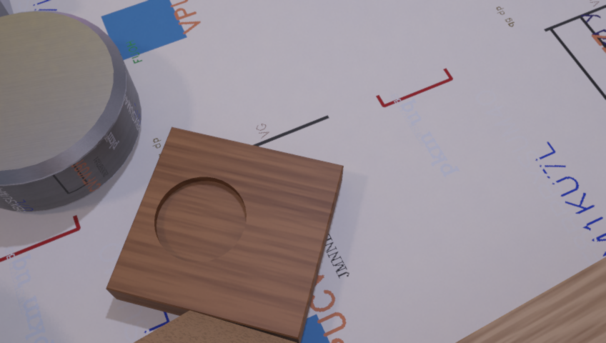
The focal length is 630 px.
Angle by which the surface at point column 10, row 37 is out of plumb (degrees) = 90
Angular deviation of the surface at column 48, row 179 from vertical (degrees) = 1
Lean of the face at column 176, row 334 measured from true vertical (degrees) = 25
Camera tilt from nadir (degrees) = 26
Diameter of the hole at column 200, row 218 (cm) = 3.7
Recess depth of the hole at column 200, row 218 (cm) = 0.4
